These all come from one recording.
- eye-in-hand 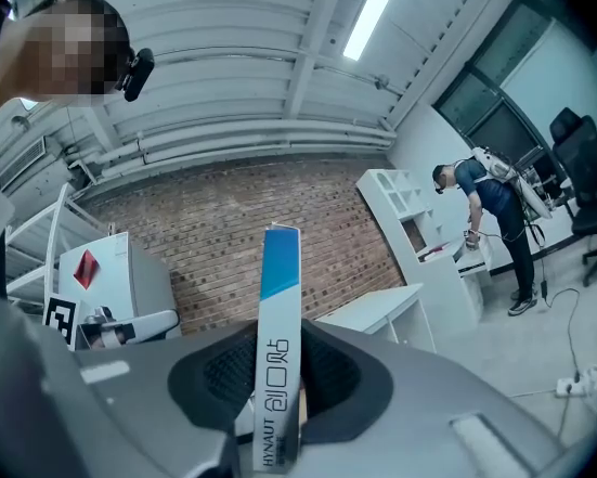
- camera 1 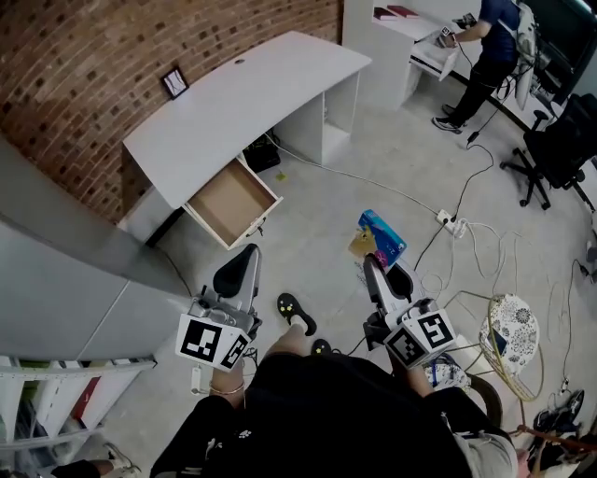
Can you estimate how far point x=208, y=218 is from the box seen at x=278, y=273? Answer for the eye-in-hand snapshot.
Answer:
I'd say 1.47m.
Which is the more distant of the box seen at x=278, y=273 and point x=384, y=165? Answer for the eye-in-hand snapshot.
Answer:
Point x=384, y=165 is the farther one.
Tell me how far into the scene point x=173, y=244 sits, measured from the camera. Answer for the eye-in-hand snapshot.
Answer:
Depth: 1.15m.
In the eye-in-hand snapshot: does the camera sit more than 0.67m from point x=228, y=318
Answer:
yes
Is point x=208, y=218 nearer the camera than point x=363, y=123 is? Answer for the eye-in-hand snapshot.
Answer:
yes
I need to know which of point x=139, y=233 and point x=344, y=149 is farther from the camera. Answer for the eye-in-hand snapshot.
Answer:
I think point x=344, y=149.
